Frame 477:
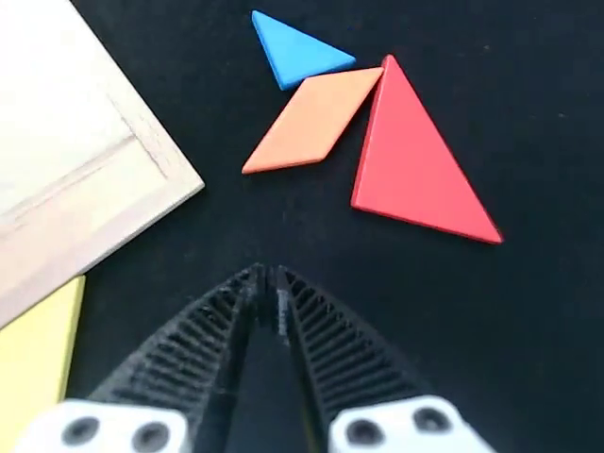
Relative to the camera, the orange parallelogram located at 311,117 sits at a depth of 177 mm.
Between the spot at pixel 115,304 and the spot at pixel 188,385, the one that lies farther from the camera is the spot at pixel 115,304.
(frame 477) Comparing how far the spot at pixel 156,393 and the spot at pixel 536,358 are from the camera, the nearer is the spot at pixel 156,393.
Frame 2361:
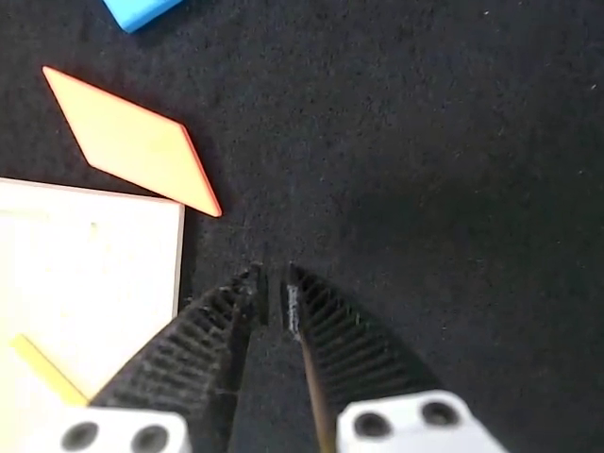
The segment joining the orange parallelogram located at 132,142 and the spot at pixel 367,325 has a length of 107 mm.
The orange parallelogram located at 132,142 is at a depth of 156 mm.
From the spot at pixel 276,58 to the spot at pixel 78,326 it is 128 mm.
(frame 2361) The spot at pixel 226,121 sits 157 mm from the camera.
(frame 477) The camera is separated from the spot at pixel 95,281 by 168 mm.
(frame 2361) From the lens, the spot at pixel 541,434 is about 187 mm away.
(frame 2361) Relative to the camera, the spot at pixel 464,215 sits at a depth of 166 mm.
